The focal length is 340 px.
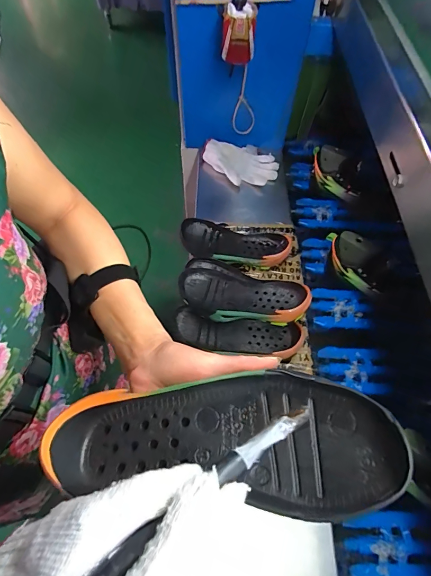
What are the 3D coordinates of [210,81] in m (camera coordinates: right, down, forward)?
(-0.011, -0.495, 0.812)

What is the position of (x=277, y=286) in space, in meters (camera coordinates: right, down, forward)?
(0.117, -0.003, 0.640)

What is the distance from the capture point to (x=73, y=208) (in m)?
0.382

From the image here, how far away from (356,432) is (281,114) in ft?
3.074

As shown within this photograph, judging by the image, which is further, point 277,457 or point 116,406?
point 116,406

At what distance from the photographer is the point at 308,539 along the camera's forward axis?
51.2 cm

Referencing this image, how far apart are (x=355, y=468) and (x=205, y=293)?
0.465 meters

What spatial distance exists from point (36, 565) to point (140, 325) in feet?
0.629

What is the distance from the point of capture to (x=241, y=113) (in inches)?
33.71

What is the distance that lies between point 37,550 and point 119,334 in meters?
0.182

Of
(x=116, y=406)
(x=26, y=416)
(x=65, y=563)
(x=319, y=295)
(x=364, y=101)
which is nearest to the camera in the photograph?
(x=65, y=563)

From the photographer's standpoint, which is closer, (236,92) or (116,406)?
(116,406)

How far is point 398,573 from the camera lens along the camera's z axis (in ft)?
1.717

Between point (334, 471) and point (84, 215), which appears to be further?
point (84, 215)

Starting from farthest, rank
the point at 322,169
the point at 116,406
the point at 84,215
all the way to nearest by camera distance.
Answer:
the point at 322,169
the point at 84,215
the point at 116,406

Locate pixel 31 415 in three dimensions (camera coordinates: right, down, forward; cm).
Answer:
(-18.0, 12.4, 33.0)

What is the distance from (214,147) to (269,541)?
0.828 meters

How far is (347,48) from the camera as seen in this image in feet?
2.079

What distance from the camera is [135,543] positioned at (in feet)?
0.554

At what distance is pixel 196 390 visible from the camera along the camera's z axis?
27.3 cm

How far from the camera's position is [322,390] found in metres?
0.249

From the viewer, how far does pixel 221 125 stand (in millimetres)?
895

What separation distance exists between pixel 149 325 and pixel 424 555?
0.575 meters
